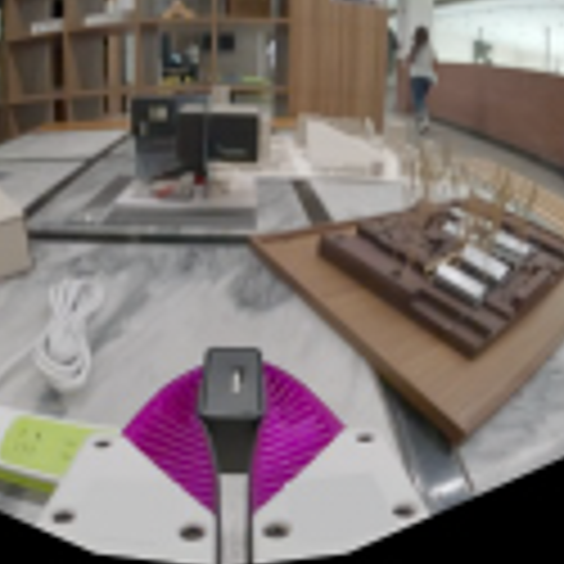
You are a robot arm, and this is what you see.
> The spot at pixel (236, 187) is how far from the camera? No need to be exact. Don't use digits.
Eighty-five centimetres
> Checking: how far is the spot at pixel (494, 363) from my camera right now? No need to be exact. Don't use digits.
Thirty-nine centimetres
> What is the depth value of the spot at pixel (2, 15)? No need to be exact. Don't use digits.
One hundred ninety-three centimetres
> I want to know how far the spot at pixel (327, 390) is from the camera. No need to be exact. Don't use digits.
Thirty-eight centimetres
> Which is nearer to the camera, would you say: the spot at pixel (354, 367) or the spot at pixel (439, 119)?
The spot at pixel (354, 367)
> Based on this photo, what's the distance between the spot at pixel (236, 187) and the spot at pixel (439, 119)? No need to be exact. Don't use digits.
Seven hundred thirty-six centimetres
